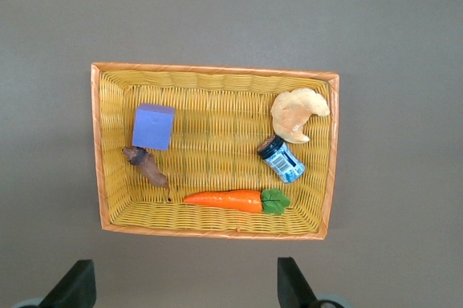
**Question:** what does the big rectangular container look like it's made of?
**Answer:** Woven wicker or a wicker-like material

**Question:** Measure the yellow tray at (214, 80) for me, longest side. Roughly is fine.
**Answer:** ~40 centimeters.

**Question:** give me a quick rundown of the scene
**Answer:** A rectangular yellow basket sits on a plain grey surface with a few items spread out inside it. There's a blue-purple block, a brown object with a thin tail-like end, a carrot with a green top, a blue can or jar with a dark end and a barcode, and a croissant-shaped item. Two dark gripper fingers show at the bottom edge, and they aren't holding anything.

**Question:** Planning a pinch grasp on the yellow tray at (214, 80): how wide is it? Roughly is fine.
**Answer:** ~28 centimeters.

